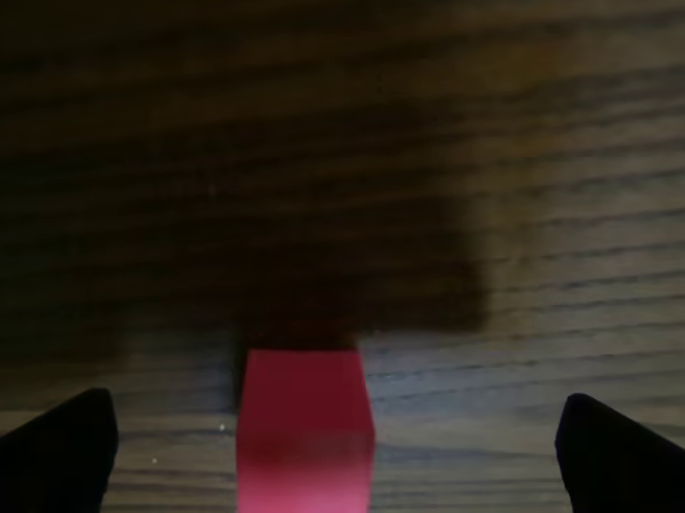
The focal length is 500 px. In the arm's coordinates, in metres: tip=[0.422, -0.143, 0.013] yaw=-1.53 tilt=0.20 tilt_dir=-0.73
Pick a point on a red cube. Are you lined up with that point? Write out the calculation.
Red cube: at (304, 430)
Spot straight below the gripper: (331, 423)
Error right in the image ≈ -0.006 m
Error up in the image ≈ 0.002 m
Image right, in the arm's axes = (cos(yaw), sin(yaw)) = (cos(-1.53), sin(-1.53)) = (0.041, -0.999)
Image up, in the arm's axes = (-sin(yaw), cos(yaw)) = (0.999, 0.041)
Move = error right · image right + error up · image up = -0.006 · (0.041, -0.999) + 0.002 · (0.999, 0.041) = (0.002, 0.006) m
New position = tip + move = (0.422, -0.143) + (0.002, 0.006) = (0.424, -0.137) m
Distance to move = √(0.002² + 0.006²) = 0.006 m
Lined up (within 0.02 m)? 0.006 < 0.02, so yes
